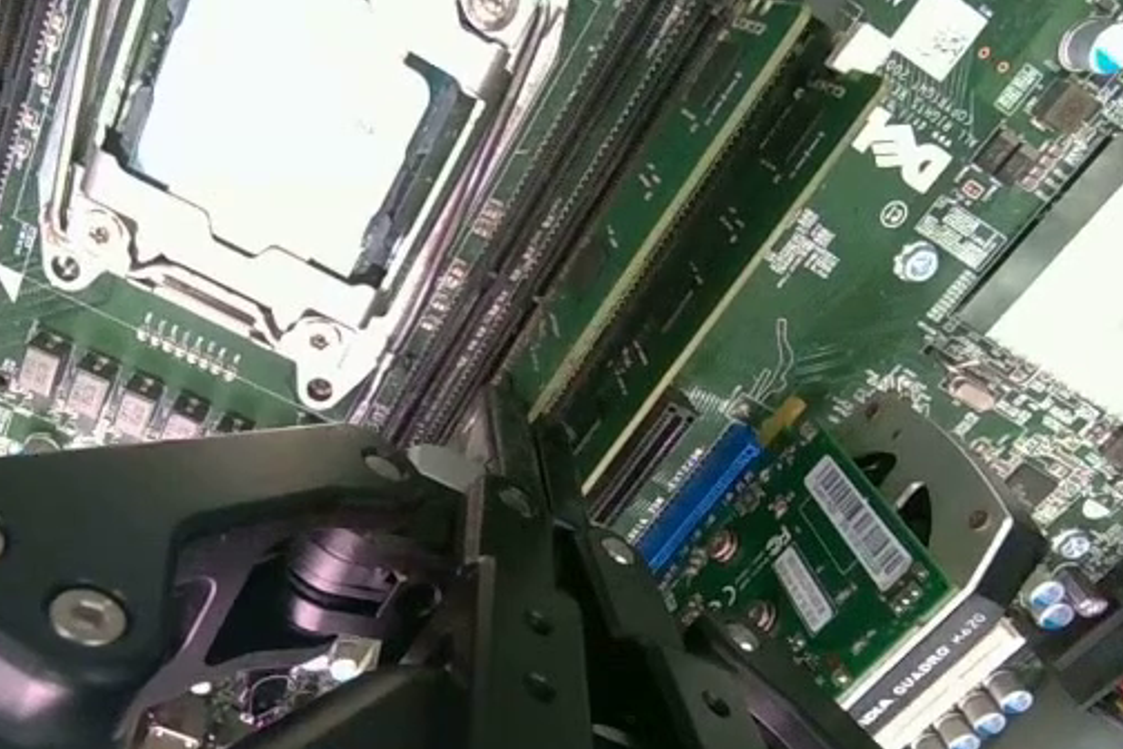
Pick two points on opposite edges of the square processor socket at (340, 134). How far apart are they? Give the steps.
Physical size ≈ 6.6 cm
Edge pixels: (132, 32), (474, 200)
Size in pixels = sqrt((474 - 132)^2 + (200 - 32)^2) = 381 px
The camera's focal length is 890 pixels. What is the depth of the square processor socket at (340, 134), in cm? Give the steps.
Depth = focal length * physical size / size in pixels = 890 * 6.6 / 381 = 15.4 cm
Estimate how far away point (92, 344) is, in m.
0.186
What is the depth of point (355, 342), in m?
0.183
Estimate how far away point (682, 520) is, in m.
0.198
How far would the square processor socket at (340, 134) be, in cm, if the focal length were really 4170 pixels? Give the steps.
Depth = focal length * physical size / size in pixels = 4170 * 6.6 / 381 = 72.2 cm
